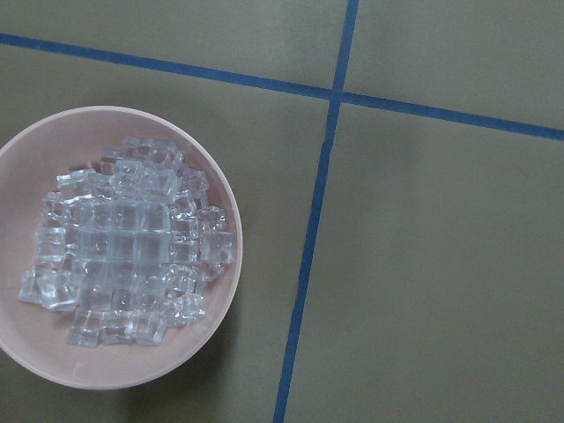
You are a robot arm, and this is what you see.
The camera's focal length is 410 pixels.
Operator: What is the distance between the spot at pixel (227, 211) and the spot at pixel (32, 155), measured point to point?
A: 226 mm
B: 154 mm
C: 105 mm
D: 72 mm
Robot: B: 154 mm
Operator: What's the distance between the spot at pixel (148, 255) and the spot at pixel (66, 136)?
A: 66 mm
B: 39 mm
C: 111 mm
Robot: C: 111 mm
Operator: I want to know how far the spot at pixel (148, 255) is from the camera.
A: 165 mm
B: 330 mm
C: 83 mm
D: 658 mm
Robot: B: 330 mm
